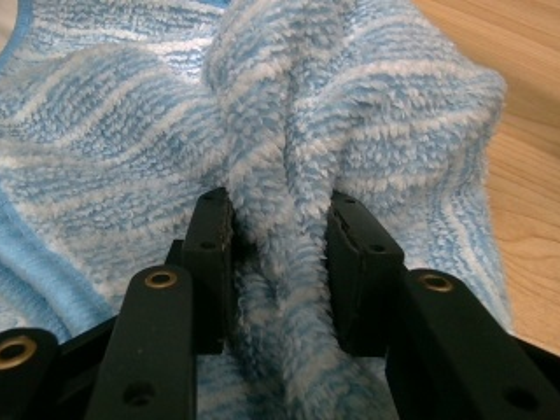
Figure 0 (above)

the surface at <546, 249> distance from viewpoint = 17.6 centimetres
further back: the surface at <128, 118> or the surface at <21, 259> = The surface at <128, 118>
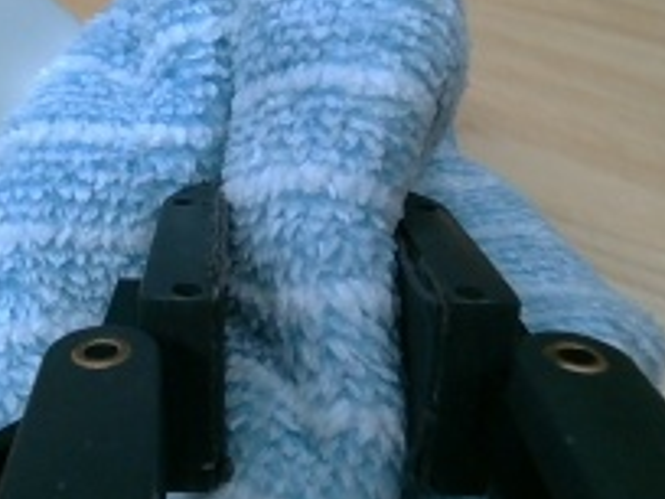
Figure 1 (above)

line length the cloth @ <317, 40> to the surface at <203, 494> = 5.9 centimetres
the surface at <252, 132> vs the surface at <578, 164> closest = The surface at <252, 132>
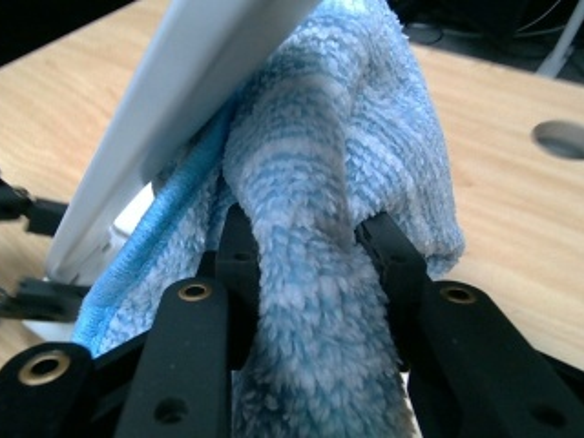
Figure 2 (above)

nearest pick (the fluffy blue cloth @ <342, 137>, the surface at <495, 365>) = The surface at <495, 365>
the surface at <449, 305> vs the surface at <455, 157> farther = The surface at <455, 157>
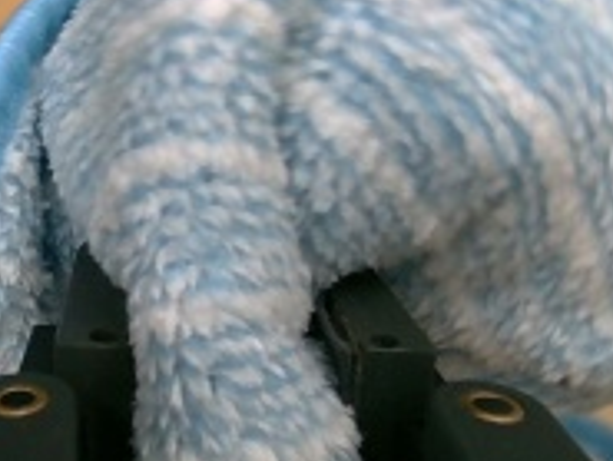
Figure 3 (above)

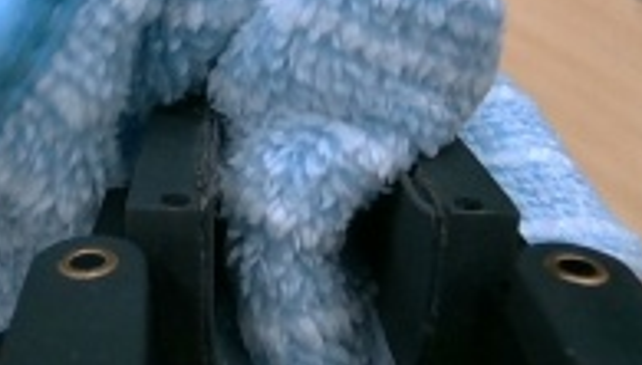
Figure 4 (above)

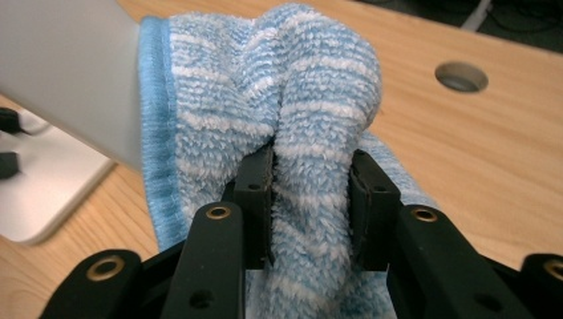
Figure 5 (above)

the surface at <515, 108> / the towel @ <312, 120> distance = 26.8 centimetres
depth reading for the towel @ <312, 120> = 8.9 centimetres
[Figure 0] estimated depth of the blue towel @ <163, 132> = 11.4 centimetres
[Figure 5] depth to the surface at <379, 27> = 34.8 centimetres
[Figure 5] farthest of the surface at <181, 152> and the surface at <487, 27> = The surface at <487, 27>
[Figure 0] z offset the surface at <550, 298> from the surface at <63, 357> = 10.7 centimetres
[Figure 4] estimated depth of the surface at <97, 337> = 6.1 centimetres
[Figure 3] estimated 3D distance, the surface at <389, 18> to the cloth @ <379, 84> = 0.9 centimetres
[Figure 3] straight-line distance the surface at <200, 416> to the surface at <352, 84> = 4.0 centimetres
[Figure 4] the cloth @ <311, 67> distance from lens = 8.8 centimetres
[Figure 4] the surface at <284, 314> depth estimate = 8.7 centimetres
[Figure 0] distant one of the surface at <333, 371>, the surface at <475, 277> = The surface at <475, 277>
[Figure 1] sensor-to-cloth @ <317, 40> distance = 9.4 centimetres
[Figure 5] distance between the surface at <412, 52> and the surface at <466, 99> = 8.2 centimetres
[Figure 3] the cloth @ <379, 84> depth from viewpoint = 8.4 centimetres
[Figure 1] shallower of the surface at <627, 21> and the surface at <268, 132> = The surface at <268, 132>
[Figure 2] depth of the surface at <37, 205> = 22.1 centimetres
